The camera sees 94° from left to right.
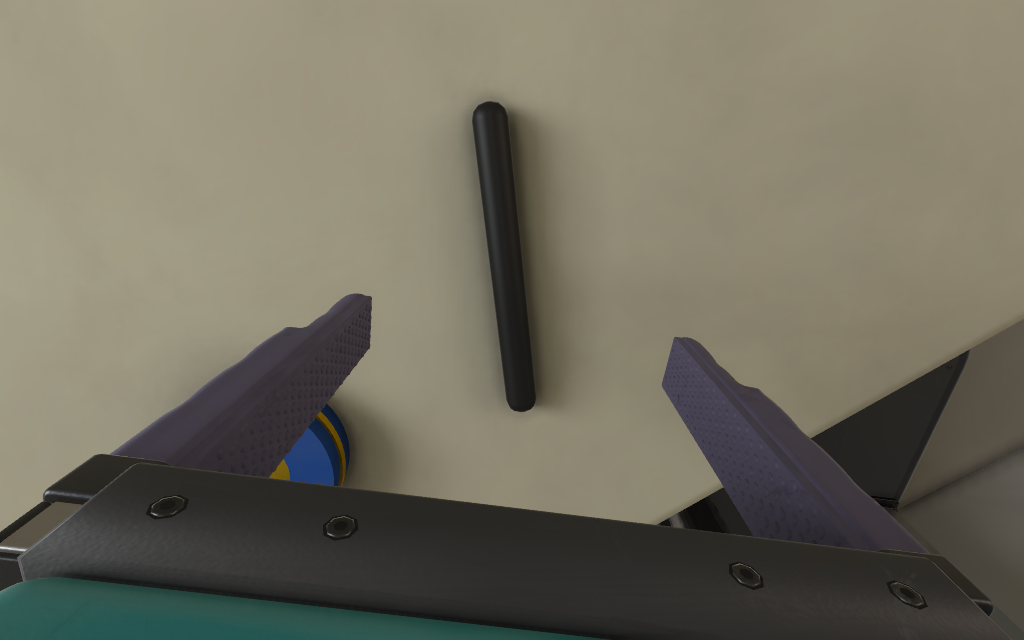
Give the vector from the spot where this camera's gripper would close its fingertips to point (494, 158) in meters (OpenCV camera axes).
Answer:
(-0.012, -0.088, 0.026)

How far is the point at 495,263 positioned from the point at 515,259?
0.01 m

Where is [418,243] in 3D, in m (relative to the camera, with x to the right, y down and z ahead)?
(-0.052, -0.042, 0.266)

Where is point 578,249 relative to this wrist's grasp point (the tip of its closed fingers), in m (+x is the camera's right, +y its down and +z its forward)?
(0.033, -0.048, 0.058)

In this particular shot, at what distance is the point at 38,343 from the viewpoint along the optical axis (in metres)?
0.29

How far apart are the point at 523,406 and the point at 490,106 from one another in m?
0.16

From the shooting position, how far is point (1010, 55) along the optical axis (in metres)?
0.23

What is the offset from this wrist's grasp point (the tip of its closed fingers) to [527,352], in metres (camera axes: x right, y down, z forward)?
(0.005, 0.009, 0.061)

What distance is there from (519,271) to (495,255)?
15 millimetres

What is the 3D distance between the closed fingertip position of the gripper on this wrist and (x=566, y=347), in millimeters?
82

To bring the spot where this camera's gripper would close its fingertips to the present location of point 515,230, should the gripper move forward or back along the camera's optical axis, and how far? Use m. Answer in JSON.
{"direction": "forward", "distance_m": 0.040}

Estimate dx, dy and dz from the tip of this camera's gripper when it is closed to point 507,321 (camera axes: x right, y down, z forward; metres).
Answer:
(-0.006, -0.009, 0.053)

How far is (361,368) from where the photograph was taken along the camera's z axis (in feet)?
0.95

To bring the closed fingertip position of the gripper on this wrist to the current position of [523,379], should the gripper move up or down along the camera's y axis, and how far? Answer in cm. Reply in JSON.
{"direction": "down", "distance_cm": 2.4}

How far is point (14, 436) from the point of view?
0.31 meters

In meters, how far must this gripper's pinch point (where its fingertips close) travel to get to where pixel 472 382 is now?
0.09

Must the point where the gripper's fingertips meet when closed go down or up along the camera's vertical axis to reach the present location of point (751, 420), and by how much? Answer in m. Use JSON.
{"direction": "down", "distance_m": 0.020}

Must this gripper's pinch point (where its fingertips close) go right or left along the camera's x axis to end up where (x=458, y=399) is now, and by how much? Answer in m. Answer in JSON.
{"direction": "left", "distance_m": 0.037}

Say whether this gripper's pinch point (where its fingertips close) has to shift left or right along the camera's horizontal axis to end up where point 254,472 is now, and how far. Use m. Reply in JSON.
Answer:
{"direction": "left", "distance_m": 0.066}

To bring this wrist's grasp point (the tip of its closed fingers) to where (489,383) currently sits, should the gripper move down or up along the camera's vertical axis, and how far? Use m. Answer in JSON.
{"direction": "down", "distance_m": 0.029}
